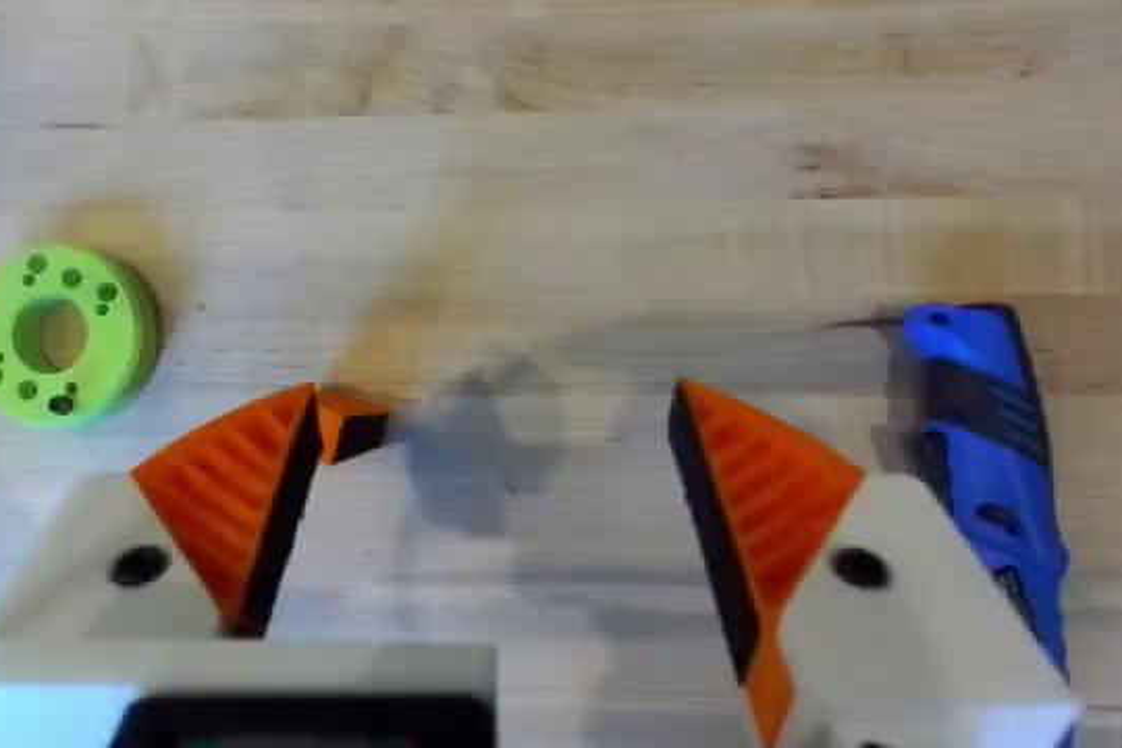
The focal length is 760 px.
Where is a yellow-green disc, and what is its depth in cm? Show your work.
Pixel: (48, 395)
Endpoints: (62, 246), (62, 424)
Size in pixels = 424 − 246 = 178 px
Actual size ≈ 8.6 cm
Depth = focal length × actual size / size in pixels = 760 × 8.6 / 178 = 36.7 cm
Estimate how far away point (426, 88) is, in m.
0.374
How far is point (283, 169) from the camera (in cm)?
37.8
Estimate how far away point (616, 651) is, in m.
0.357
